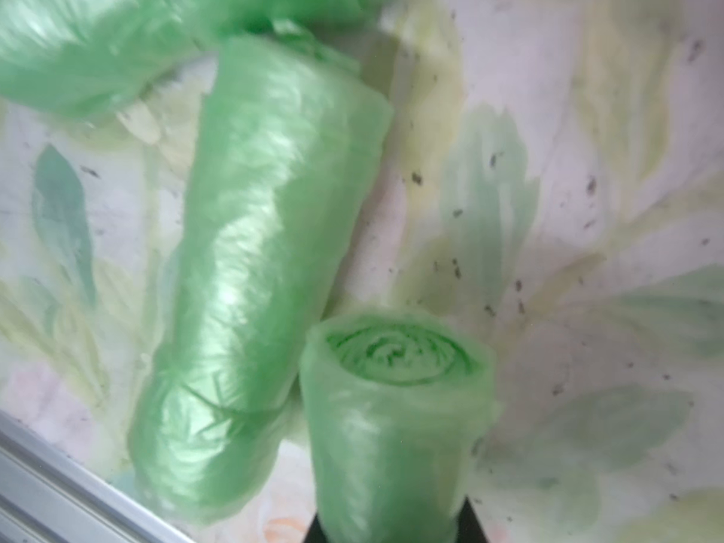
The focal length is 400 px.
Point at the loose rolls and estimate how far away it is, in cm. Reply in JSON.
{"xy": [254, 281], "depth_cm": 8.4}
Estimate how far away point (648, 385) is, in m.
0.101
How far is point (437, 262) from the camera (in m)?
0.105
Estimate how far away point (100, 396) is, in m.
0.145
